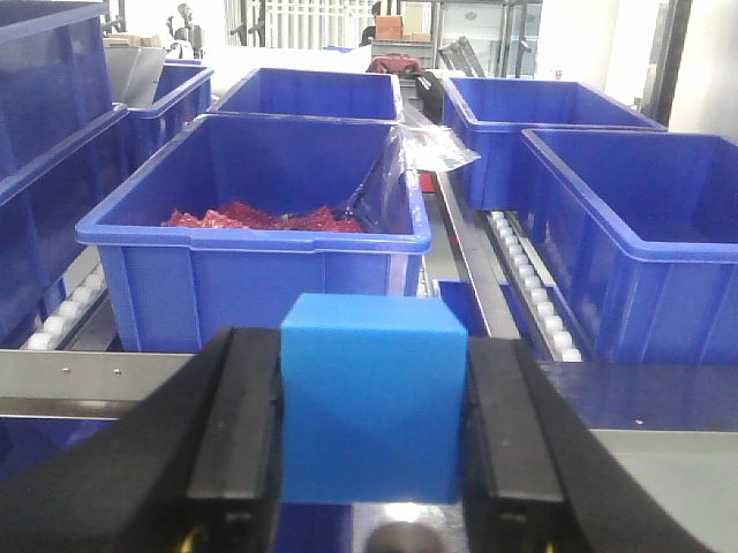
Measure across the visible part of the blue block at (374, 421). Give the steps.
True size ≈ 3.9 cm
Opposite edges: (374, 296), (374, 500)
Size in the image = 500 - 296 = 204 px
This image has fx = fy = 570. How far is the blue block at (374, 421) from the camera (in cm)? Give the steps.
Depth = focal length * true size / size in the image = 570 * 3.9 / 204 = 10.9 cm
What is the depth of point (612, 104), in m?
1.193
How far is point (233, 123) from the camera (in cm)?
98.6
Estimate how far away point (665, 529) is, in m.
0.068
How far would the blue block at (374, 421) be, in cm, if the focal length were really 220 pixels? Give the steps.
Depth = focal length * true size / size in the image = 220 * 3.9 / 204 = 4.2 cm
